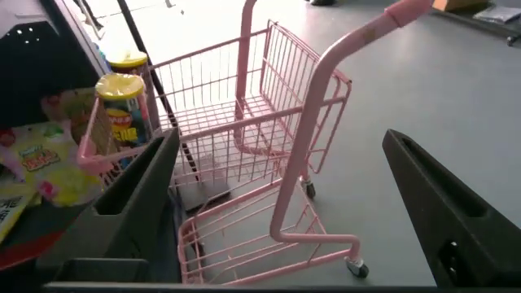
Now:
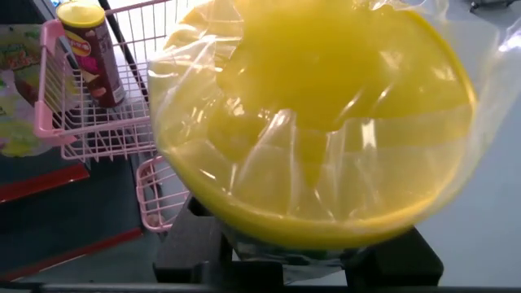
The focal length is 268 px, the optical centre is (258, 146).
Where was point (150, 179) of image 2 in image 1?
[191, 237]
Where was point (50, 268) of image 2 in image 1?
out of view
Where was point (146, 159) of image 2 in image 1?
[188, 218]
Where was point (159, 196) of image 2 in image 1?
[201, 255]
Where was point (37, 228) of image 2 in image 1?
out of view
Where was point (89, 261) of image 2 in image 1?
out of view
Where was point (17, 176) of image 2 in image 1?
[63, 224]
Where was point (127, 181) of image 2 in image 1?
[169, 240]
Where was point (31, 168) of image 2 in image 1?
[76, 216]
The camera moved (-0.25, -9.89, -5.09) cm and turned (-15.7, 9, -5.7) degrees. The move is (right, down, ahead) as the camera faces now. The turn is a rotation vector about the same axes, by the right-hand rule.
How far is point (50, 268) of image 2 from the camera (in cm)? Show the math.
In image 1: out of view, so can't triangulate
Depth ≈ 94.9 cm
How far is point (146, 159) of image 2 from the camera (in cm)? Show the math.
In image 1: (188, 218)
Lens distortion: small
With the camera's turn undone = (188, 218) rotated by (15.7, -9, 5.7) degrees = (140, 135)
Disparity in y = 135 - 159 = -24 px
Pixels from centre = 135 - 146 = -11 px
Depth = (focal length × move down - pixels from centre × move ahead) / disparity = (268 × (-9.89) - (-11) × (-5.09)) / (-24) = (-2650.52 - 55.99) / (-24) = -2706.51 / (-24) = 112.8 cm
